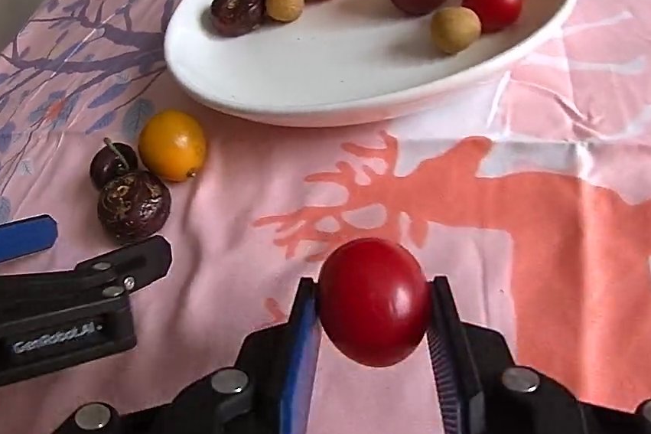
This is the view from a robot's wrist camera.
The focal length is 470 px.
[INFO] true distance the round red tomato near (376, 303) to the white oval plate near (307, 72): 7.0 inches
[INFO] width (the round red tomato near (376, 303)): 1.1 inches
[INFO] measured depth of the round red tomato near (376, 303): 4.2 inches
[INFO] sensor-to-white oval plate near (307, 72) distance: 10.1 inches
